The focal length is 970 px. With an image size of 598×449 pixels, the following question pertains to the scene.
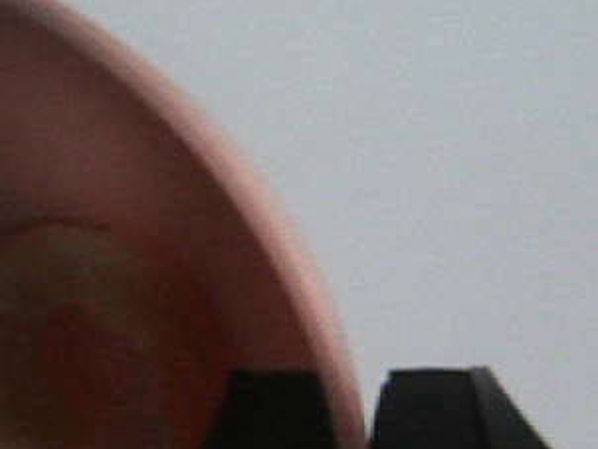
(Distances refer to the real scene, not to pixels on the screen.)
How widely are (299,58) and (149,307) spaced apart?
0.28m

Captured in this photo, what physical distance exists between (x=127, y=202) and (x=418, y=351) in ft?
0.89

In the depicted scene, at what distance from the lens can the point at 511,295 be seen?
42.0 cm

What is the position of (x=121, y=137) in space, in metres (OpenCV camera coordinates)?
(-0.025, -0.013, 0.141)

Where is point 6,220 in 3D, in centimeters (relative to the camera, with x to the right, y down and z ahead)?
(-4.5, -0.1, 15.3)

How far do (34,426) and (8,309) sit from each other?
0.02 metres

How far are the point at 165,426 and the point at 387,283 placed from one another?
0.26 meters

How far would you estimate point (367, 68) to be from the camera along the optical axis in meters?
0.43

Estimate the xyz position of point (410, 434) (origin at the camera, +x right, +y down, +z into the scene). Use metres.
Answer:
(0.011, 0.021, 0.097)

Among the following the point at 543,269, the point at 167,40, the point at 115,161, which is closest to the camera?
the point at 115,161

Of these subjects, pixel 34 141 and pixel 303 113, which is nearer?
pixel 34 141

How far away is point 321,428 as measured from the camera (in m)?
0.10

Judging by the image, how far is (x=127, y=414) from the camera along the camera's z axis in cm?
15.3

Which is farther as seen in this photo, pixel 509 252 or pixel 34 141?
pixel 509 252

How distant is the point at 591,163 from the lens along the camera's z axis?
0.45 m

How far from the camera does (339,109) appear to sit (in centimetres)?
41.7

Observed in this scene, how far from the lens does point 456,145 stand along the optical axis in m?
0.43

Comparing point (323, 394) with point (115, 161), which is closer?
point (323, 394)

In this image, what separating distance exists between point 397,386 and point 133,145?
0.06 meters

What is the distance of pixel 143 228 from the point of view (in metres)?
0.15

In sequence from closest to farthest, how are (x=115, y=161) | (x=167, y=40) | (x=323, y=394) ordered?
(x=323, y=394) < (x=115, y=161) < (x=167, y=40)

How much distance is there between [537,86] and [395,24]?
0.07m

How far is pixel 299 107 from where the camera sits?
0.41m
